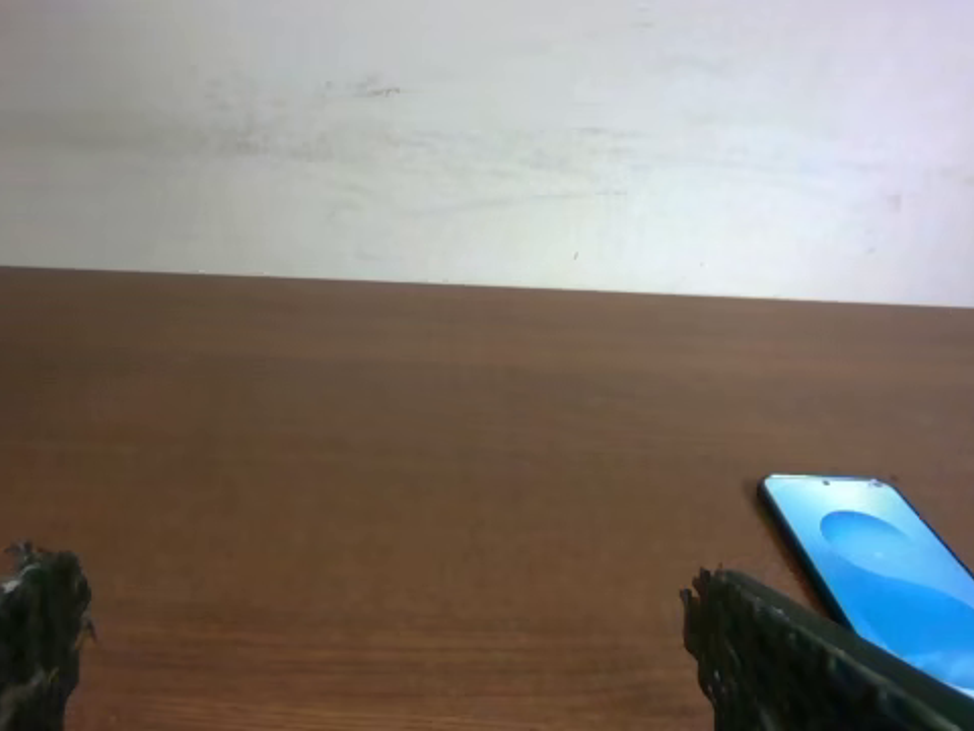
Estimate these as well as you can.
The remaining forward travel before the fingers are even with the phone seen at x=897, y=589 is 16.1 centimeters.
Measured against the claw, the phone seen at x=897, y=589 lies right.
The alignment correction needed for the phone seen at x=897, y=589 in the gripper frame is 23.6 centimeters right and 15.9 centimeters down.
